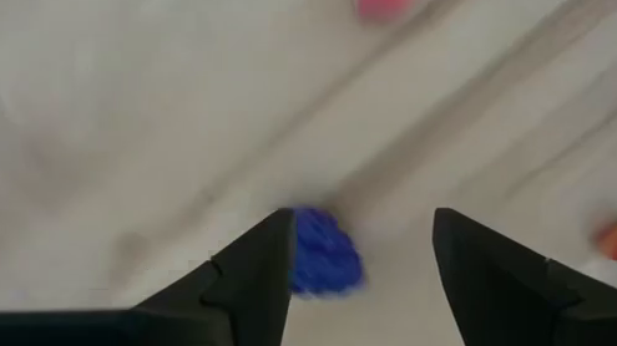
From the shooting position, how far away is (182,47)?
0.747 feet

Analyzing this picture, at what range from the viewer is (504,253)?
0.075 meters

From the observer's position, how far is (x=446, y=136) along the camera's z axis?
23.3cm

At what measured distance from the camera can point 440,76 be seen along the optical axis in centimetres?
22.6

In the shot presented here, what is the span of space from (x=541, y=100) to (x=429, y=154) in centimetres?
7.3

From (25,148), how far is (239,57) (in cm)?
13.8

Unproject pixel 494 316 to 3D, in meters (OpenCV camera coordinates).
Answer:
(0.034, 0.027, 0.073)

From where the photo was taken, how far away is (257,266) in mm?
72

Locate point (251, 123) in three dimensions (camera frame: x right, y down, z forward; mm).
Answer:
(-33, -29, 236)

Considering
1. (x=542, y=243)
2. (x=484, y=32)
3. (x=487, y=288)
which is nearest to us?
(x=487, y=288)

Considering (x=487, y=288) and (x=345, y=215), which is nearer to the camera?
(x=487, y=288)

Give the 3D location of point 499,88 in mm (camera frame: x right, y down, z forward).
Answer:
(110, -49, 226)

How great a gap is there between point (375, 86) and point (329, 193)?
6.9 centimetres

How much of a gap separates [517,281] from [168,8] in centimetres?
22.2

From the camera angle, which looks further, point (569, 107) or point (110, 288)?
point (110, 288)

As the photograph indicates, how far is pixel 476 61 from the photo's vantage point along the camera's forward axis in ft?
0.732

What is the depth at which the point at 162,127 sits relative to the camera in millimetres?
238

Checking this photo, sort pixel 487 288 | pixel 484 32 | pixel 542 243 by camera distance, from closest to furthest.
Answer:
1. pixel 487 288
2. pixel 484 32
3. pixel 542 243

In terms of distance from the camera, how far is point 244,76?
23.0cm

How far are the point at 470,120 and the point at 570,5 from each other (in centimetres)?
8.4

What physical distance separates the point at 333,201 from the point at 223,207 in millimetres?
66

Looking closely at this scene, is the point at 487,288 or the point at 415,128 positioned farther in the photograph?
the point at 415,128

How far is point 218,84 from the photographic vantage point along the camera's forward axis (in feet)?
0.759
